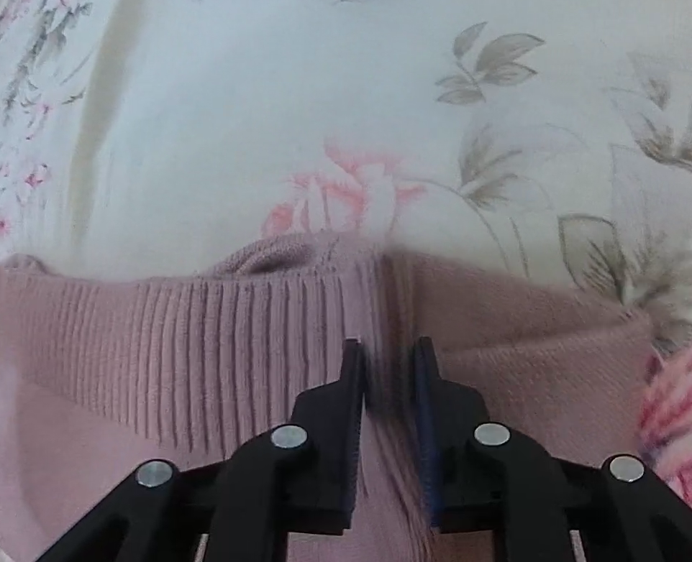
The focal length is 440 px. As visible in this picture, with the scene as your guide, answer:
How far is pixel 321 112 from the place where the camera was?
7.90 inches

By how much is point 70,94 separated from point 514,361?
417mm

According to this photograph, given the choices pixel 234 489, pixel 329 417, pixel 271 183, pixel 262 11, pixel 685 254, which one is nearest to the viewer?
pixel 234 489

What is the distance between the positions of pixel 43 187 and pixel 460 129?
347 millimetres

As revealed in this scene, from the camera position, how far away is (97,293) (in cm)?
22.0

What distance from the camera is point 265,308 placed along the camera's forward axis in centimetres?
16.4

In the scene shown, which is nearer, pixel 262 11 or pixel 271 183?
pixel 271 183

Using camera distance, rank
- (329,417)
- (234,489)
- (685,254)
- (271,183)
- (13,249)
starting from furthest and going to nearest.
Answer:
(13,249) > (271,183) > (685,254) > (329,417) > (234,489)

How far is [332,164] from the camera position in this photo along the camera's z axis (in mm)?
193

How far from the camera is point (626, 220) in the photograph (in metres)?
0.136

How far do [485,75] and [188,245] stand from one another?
0.170 meters

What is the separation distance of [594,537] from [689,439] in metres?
0.089

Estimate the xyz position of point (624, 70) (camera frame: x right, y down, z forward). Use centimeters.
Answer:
(11.4, -8.5, 14.0)

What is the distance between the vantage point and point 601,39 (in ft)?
0.474

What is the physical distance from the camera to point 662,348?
0.123m

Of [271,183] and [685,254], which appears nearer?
[685,254]

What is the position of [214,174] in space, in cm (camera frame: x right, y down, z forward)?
(-7.2, -5.6, 22.6)

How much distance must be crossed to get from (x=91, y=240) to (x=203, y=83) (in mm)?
134

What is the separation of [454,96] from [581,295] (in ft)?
0.319

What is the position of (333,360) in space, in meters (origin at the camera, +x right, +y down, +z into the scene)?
(-0.004, 0.027, 0.147)

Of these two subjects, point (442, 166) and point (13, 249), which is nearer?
point (442, 166)

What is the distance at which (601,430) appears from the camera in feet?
0.389

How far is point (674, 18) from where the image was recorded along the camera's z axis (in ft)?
0.427
